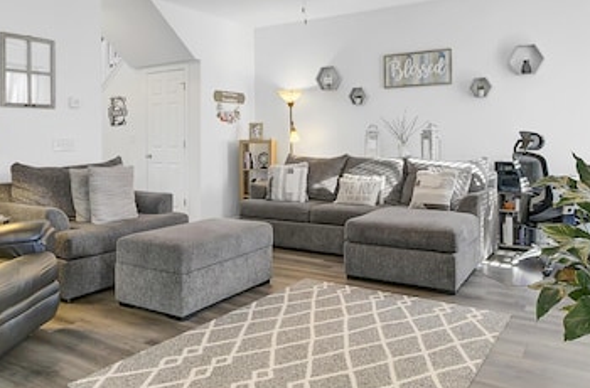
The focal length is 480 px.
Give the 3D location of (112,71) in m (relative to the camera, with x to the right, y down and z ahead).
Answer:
(-2.71, -1.83, 6.92)

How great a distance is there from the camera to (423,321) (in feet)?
10.1

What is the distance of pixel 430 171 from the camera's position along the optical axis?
4.70 meters

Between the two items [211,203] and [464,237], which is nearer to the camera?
[464,237]

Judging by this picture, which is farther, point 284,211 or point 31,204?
point 284,211

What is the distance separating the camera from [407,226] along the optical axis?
12.2ft

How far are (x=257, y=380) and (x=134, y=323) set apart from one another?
1.08 m

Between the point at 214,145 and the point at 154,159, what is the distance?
0.93 metres

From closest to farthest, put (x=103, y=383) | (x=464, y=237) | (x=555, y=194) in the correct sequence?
(x=103, y=383) < (x=464, y=237) < (x=555, y=194)

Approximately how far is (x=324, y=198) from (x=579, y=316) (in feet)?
13.0

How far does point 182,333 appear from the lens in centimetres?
290

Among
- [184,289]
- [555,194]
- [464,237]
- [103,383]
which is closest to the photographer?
[103,383]

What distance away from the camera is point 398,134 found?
5.83 meters

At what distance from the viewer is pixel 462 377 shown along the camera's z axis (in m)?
2.40

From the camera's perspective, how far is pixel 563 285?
5.04ft

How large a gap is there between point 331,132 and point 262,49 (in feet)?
5.38

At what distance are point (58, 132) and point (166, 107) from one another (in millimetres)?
2034

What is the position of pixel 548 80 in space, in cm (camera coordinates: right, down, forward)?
(262, -120, 496)

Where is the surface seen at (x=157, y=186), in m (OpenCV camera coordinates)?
(-1.89, -0.13, 6.61)

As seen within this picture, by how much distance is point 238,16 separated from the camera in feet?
20.1

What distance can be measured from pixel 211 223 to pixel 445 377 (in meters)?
1.96

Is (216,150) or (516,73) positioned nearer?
(516,73)

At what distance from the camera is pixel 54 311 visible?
2859 mm
